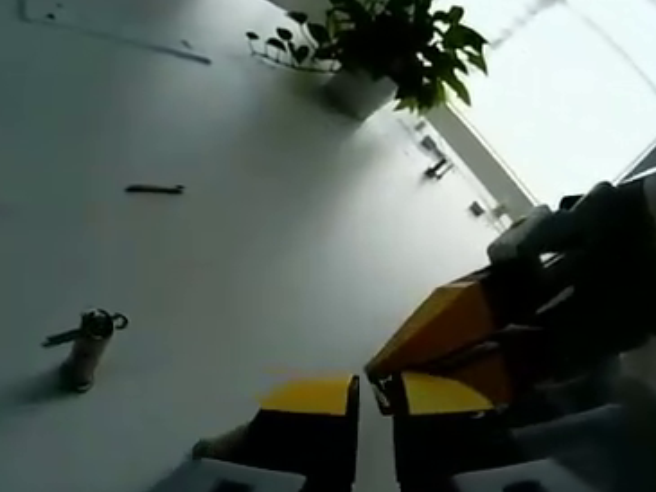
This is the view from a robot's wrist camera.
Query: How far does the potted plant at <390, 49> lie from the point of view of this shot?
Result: Approximately 70.8 centimetres.
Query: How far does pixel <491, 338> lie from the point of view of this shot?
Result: Approximately 13.0 centimetres.
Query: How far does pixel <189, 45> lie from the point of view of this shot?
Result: Approximately 47.1 centimetres.
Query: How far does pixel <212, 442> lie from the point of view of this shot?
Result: Approximately 17.8 centimetres.
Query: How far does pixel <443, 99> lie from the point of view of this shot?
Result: Approximately 87.1 centimetres.
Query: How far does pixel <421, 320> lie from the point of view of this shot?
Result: Approximately 12.8 centimetres.
